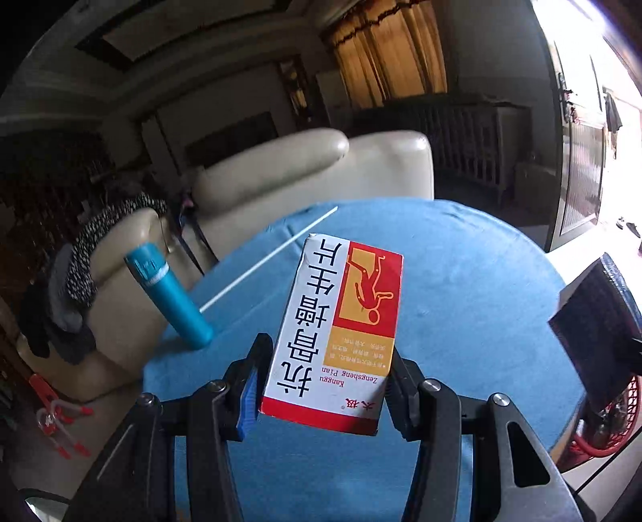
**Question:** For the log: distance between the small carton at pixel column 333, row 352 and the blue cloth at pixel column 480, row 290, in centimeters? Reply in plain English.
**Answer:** The actual distance between the small carton at pixel column 333, row 352 and the blue cloth at pixel column 480, row 290 is close to 35.9 centimeters.

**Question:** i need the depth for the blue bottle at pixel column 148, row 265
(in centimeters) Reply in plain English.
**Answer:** From where the picture was taken, the blue bottle at pixel column 148, row 265 is about 31.5 centimeters away.

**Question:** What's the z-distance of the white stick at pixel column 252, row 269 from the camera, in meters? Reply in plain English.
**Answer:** The white stick at pixel column 252, row 269 sits 0.588 meters from the camera.

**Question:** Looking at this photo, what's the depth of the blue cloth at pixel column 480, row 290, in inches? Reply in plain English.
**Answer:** The z-distance from the camera to the blue cloth at pixel column 480, row 290 is 13.5 inches.

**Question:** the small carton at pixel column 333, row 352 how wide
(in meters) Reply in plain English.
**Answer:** The real width of the small carton at pixel column 333, row 352 is roughly 0.046 meters.

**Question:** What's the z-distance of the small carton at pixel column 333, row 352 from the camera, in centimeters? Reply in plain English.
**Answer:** The small carton at pixel column 333, row 352 appears at a camera distance of 9.2 centimeters.

